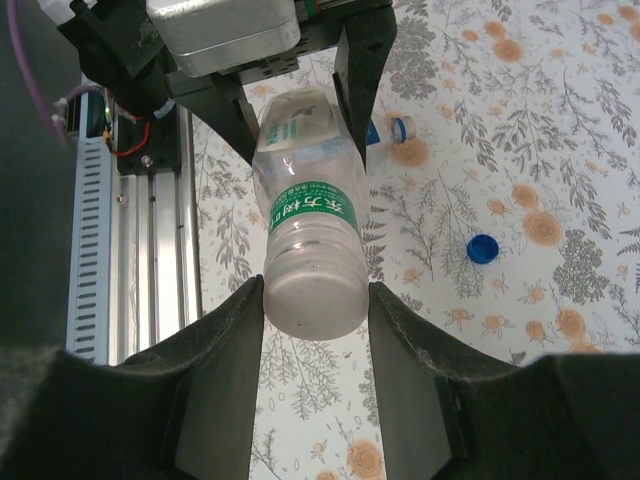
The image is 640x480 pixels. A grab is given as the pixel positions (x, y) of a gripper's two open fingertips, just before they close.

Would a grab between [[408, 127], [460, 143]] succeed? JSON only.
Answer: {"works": false, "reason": "finger_hits_object"}

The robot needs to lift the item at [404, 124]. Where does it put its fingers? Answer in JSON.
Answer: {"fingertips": [[377, 133], [420, 147]]}

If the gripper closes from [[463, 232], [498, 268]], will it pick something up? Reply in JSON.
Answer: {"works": true}

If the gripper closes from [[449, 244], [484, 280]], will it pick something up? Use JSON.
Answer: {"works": false, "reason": "slips"}

